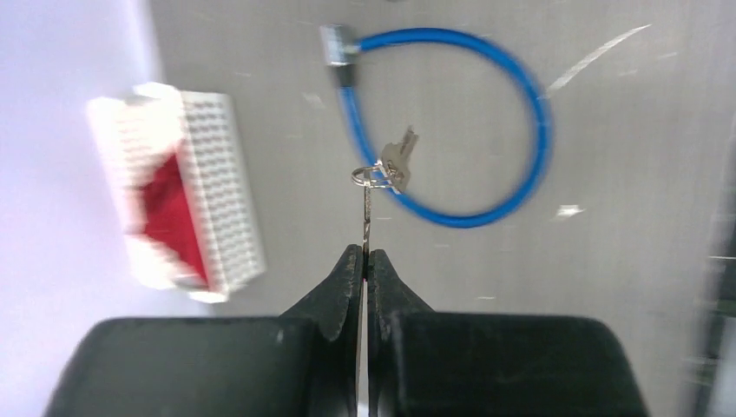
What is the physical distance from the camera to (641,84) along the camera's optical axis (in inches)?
10.62

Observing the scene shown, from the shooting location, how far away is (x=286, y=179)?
506 mm

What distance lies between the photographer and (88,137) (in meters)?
0.557

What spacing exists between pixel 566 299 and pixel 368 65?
29.8cm

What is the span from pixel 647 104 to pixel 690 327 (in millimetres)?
179

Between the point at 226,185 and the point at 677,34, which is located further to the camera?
the point at 226,185

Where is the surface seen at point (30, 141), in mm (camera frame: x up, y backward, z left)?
(95, -504, 457)

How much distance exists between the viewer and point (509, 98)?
12.71 inches

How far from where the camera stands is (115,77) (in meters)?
0.576

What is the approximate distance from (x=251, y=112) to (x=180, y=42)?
177 millimetres

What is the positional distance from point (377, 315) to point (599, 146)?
0.289 m

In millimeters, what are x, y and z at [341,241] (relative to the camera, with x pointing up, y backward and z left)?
(-38, -480, 33)

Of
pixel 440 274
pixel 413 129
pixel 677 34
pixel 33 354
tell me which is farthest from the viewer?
pixel 33 354

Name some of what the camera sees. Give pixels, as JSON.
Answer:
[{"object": "key", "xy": [368, 213]}]

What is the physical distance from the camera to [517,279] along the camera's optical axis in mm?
363

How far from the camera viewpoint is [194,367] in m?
0.032

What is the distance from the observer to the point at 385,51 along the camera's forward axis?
374mm

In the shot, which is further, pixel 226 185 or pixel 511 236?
pixel 226 185
